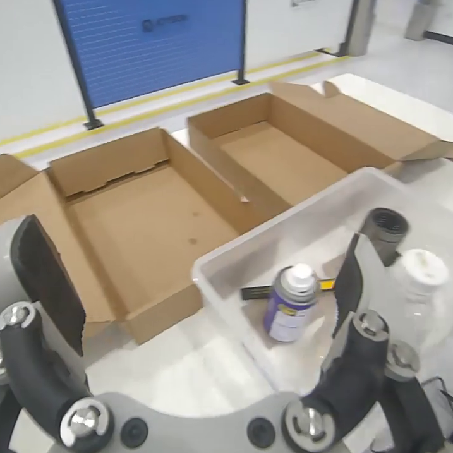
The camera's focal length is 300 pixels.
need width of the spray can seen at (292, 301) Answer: The spray can seen at (292, 301): about 4.2 centimeters.
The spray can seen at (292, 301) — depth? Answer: Around 27.6 centimeters.
